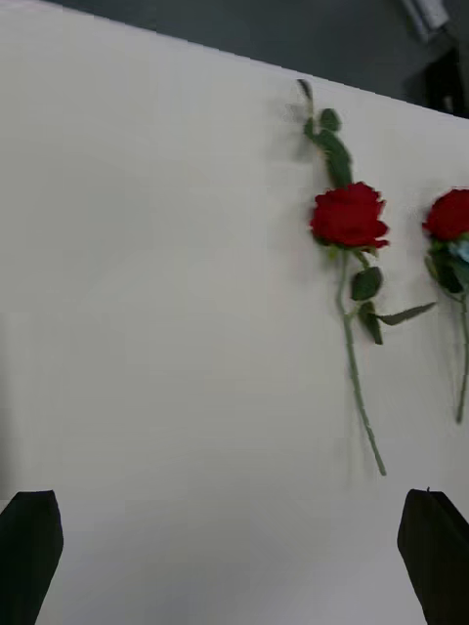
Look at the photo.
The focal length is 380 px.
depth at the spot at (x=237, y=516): 32.9 centimeters
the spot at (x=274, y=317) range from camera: 38.1 centimeters
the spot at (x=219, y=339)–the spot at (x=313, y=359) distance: 11.2 centimeters
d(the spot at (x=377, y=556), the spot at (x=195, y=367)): 29.1 centimeters
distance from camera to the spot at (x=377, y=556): 40.3 centimeters
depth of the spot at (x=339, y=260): 44.1 centimeters
